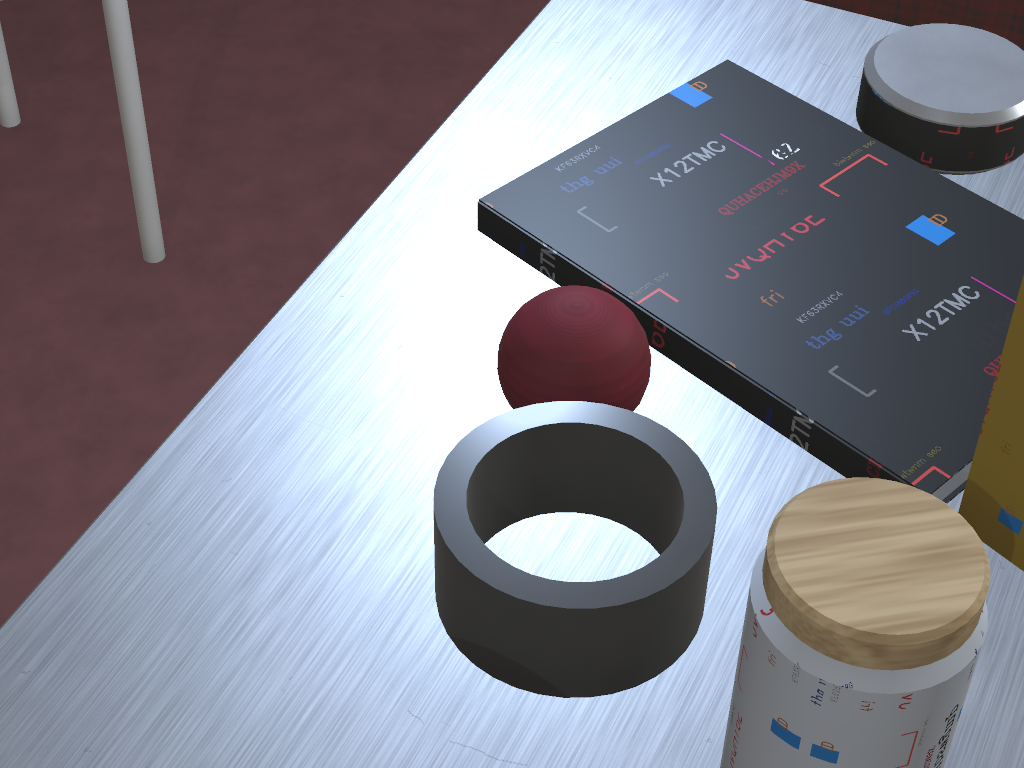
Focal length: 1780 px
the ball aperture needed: 2in
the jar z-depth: 19in
